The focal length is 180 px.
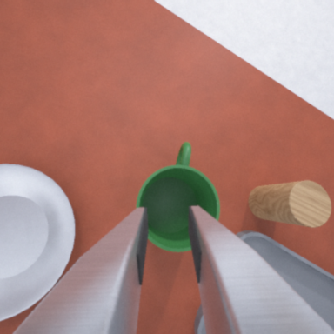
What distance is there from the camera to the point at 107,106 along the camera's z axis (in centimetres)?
26.7

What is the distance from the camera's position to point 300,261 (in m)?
0.25

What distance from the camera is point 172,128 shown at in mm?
271

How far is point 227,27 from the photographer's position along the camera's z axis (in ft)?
3.92

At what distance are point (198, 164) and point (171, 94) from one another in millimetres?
121

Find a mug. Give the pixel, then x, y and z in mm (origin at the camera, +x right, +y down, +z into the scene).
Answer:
[176,201], at (13, 48, 248)

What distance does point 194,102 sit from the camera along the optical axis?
28.3 centimetres

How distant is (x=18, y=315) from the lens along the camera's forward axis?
0.21m

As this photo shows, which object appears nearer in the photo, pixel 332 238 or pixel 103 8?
pixel 332 238

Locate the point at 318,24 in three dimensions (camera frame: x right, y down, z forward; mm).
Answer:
(1119, -1056, 1285)

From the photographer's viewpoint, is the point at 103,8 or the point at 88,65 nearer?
the point at 88,65

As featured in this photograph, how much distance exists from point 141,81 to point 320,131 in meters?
0.31

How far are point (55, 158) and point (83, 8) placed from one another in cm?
25.4

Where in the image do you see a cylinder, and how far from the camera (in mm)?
[292,204], 184 mm

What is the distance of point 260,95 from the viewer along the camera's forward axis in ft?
0.98

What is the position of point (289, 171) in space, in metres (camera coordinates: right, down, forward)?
(0.194, 0.006, 0.278)

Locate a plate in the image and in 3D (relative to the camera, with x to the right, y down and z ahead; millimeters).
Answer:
[3, 241], at (-199, 91, 219)

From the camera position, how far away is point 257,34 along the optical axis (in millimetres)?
1210

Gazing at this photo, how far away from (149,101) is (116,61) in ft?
0.28
